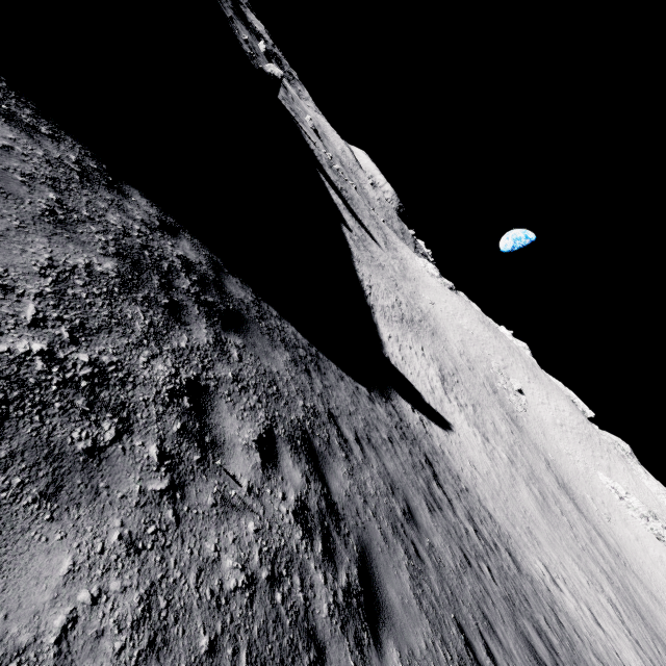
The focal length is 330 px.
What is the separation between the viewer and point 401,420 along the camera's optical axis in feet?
57.0

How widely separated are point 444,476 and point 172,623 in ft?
54.9

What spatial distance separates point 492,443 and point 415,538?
3080 cm

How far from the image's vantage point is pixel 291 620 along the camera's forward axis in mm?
2559

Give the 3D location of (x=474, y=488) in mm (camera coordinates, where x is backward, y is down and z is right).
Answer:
(-20359, 9512, 8621)

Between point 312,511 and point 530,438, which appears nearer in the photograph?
point 312,511

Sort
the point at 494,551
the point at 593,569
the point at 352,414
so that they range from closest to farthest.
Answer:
the point at 352,414 → the point at 494,551 → the point at 593,569

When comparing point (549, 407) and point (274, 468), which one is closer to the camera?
point (274, 468)

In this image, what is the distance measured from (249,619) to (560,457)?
63.6m

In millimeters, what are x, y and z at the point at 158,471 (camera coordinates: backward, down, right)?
(-2404, 1003, -1258)

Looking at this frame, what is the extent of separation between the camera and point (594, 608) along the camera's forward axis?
19.4m

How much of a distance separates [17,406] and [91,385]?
0.51m

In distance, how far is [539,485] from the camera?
33.6 metres

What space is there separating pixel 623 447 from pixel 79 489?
9075 cm

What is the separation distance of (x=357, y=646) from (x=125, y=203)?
5.96m

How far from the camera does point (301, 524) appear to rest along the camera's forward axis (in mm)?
3443

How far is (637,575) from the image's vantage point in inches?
1492

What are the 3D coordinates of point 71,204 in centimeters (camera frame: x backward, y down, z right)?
(-360, -139, -283)

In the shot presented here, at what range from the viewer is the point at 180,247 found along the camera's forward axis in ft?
18.4

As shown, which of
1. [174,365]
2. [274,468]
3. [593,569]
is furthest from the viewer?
[593,569]

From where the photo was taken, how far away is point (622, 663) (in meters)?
15.8

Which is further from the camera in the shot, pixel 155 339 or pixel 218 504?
pixel 155 339

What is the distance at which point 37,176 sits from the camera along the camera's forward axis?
3395mm
